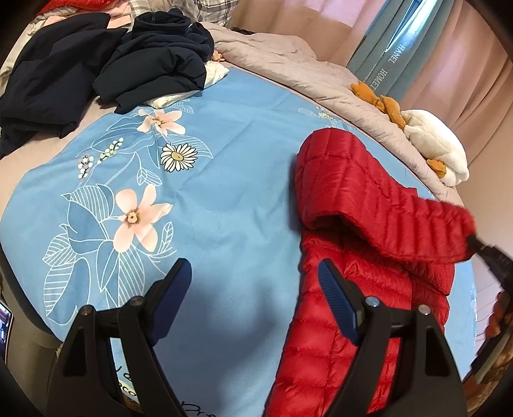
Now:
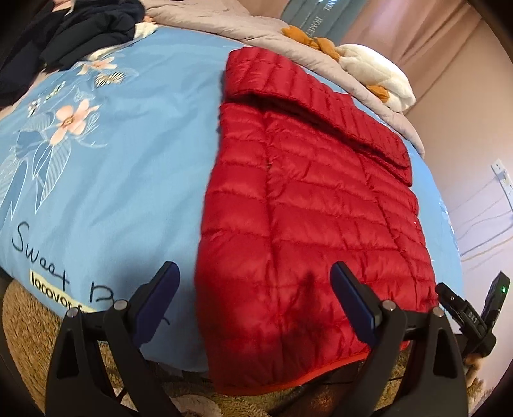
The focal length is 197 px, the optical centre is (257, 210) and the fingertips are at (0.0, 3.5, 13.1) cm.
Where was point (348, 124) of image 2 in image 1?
[410, 242]
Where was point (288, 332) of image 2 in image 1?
out of view
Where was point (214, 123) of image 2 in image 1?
[296, 257]
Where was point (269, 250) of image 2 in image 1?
[323, 396]
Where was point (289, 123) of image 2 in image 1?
[363, 261]
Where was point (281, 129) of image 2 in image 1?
[357, 271]
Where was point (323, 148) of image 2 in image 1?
[386, 287]
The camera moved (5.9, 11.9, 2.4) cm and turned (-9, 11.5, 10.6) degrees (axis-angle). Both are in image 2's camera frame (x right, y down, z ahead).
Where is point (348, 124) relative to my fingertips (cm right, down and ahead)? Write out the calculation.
In image 1: (410, 242)
Lens distortion: too large to triangulate
Depth by eye ≈ 26.1 cm
Right of the camera ≈ 14.1 cm
Down from the camera ≈ -13.3 cm
From the fingertips = (right, down, depth) − fingertips = (14.1, -13.3, 26.1) − (0.0, 3.5, 13.1) = (14.1, -16.8, 13.0) cm
Would the fingertips close on that exact spot? no
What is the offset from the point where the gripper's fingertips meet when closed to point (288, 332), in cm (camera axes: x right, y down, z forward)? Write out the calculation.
In image 1: out of view, so can't triangulate
Depth by eye ≈ 10.7 cm
Right of the camera ≈ 2.0 cm
Down from the camera ≈ 7.7 cm
From the fingertips = (right, down, depth) − fingertips = (2.0, 7.7, 10.7) − (0.0, 3.5, 13.1) = (2.0, 4.2, -2.4) cm
Would the fingertips close on that exact spot? no
